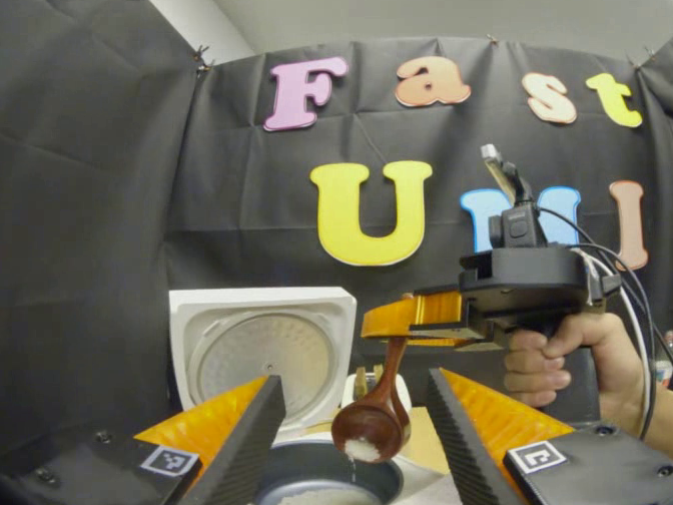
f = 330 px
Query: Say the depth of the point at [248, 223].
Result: Approximately 93.4 cm
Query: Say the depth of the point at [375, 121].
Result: Approximately 93.7 cm
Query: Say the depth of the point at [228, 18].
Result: Approximately 186.2 cm
